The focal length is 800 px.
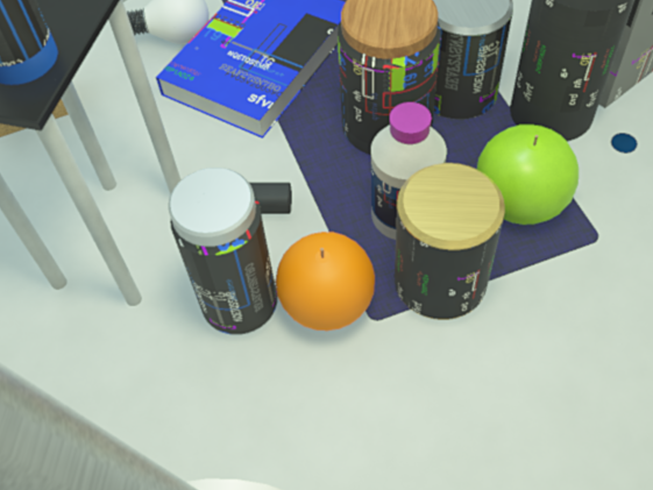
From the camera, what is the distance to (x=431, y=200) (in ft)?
1.813

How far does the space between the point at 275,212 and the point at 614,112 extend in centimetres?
32.7

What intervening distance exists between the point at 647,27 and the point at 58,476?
62.6 centimetres

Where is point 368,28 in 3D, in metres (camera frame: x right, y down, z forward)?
(0.032, -0.168, 0.616)

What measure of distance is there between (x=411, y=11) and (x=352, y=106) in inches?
3.74

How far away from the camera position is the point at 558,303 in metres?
0.630

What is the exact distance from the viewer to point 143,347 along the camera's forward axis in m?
0.626

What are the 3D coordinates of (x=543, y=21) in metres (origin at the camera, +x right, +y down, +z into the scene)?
(0.169, -0.175, 0.623)

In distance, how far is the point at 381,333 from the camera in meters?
0.623

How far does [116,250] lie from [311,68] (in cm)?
29.0

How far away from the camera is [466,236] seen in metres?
0.535

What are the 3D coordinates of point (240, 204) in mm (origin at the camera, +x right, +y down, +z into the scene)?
(-57, -27, 521)

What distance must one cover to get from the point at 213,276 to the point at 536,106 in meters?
0.328

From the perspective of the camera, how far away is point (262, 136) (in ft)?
2.416

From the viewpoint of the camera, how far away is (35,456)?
210mm

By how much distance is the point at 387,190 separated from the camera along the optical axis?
617 millimetres

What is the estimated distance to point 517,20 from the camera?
809mm

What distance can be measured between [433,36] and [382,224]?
155mm
